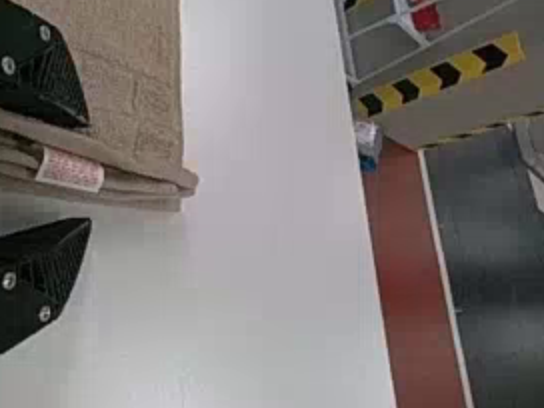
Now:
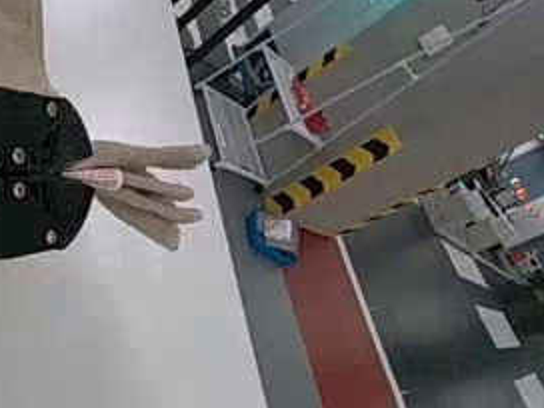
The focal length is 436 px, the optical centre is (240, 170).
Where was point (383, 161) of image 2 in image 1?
[494, 71]
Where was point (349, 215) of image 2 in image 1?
[438, 128]
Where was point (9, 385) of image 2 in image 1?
[136, 236]
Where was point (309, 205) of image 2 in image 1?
[397, 110]
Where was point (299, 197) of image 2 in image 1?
[388, 100]
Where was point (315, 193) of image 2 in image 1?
[407, 98]
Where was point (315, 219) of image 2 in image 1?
[400, 127]
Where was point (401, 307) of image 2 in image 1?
[471, 230]
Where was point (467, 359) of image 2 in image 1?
[528, 291]
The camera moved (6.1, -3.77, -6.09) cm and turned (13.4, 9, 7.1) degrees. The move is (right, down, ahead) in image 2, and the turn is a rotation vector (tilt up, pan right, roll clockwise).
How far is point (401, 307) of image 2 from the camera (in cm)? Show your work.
Match in image 1: (471, 230)
Lens distortion: small
Corrected for the turn = (471, 230) rotated by (-13.4, -9, -7.1) degrees = (410, 306)
Parallax in x = 410 - 401 = 9 px, too small to triangulate
Estimated depth ~ 345.3 cm
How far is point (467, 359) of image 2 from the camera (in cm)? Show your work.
Match in image 1: (528, 291)
Lens distortion: small
Corrected for the turn = (528, 291) rotated by (-13.4, -9, -7.1) degrees = (476, 359)
Parallax in x = 476 - 467 = 9 px, too small to triangulate
Estimated depth ~ 412.0 cm
